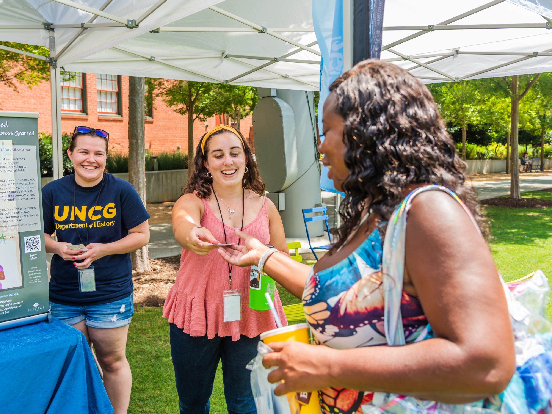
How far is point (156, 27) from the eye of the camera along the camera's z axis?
3.09 metres

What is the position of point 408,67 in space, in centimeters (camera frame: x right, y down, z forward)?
(198, -209, 649)

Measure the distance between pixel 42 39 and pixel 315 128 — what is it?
5.31 metres

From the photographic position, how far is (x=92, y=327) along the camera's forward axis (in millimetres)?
2674

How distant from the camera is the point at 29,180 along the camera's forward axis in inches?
81.6

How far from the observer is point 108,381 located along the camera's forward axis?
278cm

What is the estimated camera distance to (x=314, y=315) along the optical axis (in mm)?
1137

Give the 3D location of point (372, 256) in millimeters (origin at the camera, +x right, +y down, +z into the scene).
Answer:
(234, 119, 1043)

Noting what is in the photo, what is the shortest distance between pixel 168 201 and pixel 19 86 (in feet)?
22.7

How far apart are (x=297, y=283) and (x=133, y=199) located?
5.61 ft

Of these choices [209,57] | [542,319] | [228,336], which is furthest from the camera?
[209,57]

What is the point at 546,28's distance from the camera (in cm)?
440

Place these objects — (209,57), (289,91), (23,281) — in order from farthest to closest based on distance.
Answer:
(289,91), (209,57), (23,281)

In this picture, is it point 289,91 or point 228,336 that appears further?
point 289,91

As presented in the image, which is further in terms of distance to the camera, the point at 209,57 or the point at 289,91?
the point at 289,91

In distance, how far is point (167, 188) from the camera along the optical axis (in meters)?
15.2

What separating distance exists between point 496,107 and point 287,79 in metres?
16.7

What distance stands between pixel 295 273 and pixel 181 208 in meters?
1.05

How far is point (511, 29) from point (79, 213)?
5.37 metres

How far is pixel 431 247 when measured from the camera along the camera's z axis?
0.88m

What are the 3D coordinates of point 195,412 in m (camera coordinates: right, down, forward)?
(-0.45, 1.15, 2.42)

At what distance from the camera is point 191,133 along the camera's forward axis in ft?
42.1

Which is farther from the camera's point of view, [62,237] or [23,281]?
[62,237]
